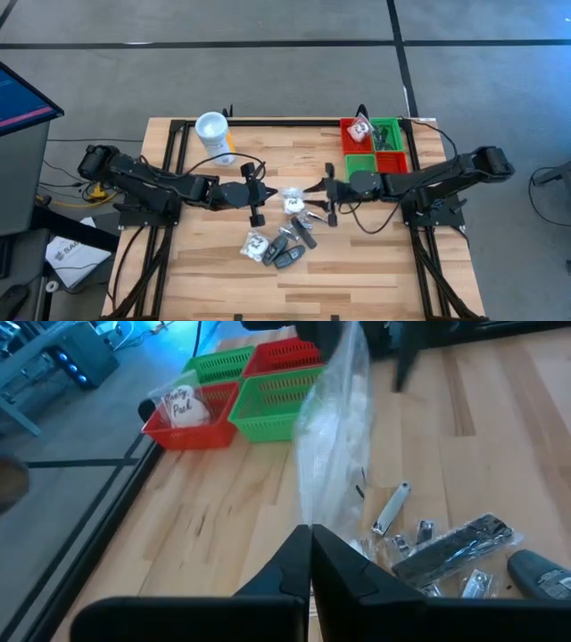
1. Is it the case that the spot at (177, 340) is closer to the camera than the spot at (212, 436)?
nope
2. I need to know which is nearer the camera, the spot at (548, 506) or the spot at (137, 522).
the spot at (548, 506)
3. What's the distance from my viewpoint to the packet at pixel (182, 407) in centimeters? A rough figure will do.
~49 centimetres
4. Which one is more distant from the lens: the spot at (152, 379) or the spot at (228, 347)?
the spot at (152, 379)
5. Range to the spot at (346, 558) in centimeters? A rough figure will do.
~8 centimetres
